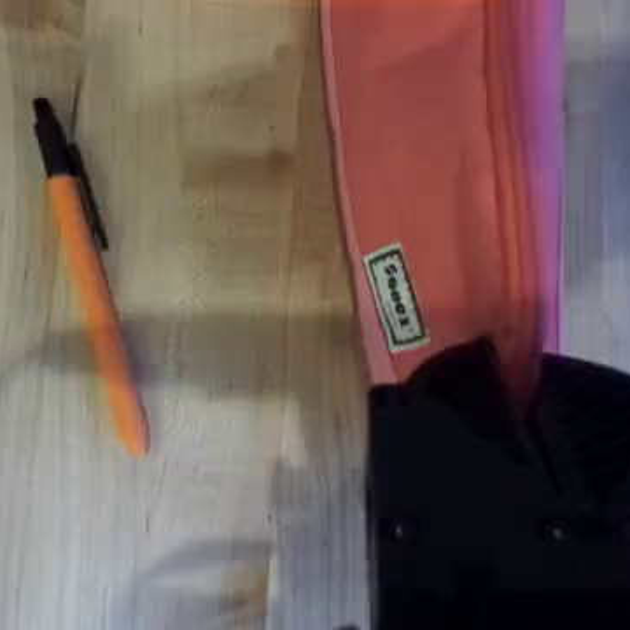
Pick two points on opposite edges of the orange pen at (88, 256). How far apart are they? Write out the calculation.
Physical size ~ 14.6 cm
Edge pixels: (44, 98), (144, 453)
Apparent size = sqrt((144 - 44)**2 + (453 - 98)**2) = 369 px
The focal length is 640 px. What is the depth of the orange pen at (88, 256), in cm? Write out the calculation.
Distance from the camera = focal length * physical size / apparent size = 640 * 14.6 / 369 = 25.3 cm
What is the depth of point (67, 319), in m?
0.250
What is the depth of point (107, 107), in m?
0.263
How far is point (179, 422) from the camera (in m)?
0.251
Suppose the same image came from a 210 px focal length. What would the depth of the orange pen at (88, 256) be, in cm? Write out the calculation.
Distance from the camera = focal length * physical size / apparent size = 210 * 14.6 / 369 = 8.3 cm
